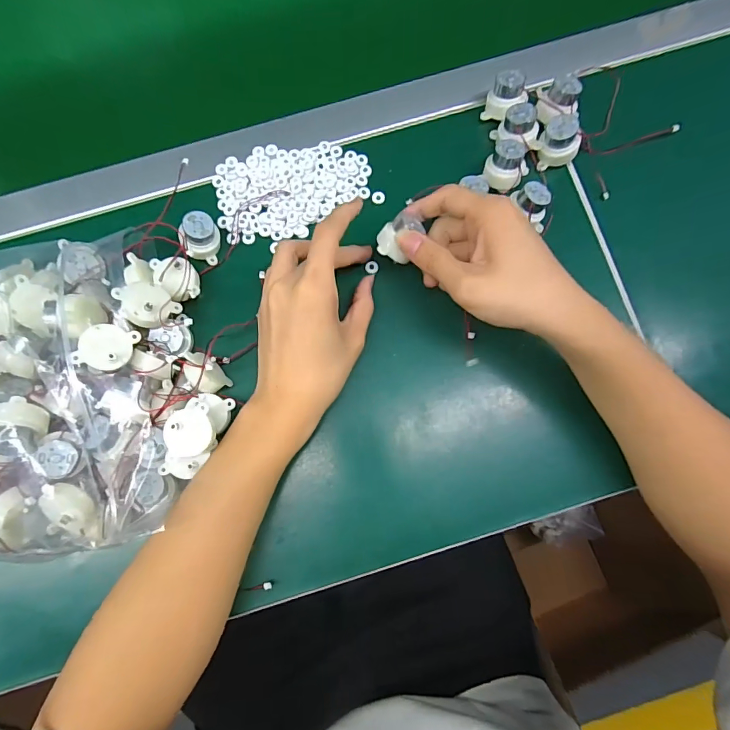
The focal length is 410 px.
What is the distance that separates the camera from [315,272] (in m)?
0.258

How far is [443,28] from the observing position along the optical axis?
806mm

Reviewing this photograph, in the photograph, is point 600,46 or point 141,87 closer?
point 600,46

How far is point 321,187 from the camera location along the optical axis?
0.351 m

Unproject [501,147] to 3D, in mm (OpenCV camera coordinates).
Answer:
(107, -171, 341)

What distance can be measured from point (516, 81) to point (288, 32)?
670 millimetres

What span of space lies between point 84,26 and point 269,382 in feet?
2.515

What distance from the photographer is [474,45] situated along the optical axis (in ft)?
2.651

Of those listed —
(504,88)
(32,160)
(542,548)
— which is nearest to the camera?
(504,88)

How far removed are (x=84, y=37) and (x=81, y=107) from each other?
104mm

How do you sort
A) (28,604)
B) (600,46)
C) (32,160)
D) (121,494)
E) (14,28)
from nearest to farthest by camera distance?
(121,494), (28,604), (600,46), (14,28), (32,160)

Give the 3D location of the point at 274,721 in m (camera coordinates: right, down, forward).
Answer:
(-0.098, 0.384, 0.408)

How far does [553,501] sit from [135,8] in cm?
94.6

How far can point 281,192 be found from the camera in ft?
1.134

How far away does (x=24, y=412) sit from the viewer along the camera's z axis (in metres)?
0.238

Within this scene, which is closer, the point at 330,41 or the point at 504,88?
the point at 504,88

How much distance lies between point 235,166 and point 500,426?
1.019ft

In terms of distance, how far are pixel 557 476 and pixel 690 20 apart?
1.408ft

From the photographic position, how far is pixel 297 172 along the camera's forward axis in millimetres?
352

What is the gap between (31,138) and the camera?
2.318ft

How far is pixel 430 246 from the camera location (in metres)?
0.298

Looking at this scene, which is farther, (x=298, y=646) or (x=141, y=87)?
(x=141, y=87)

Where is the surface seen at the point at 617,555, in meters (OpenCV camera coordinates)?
(0.590, 0.450, 0.961)
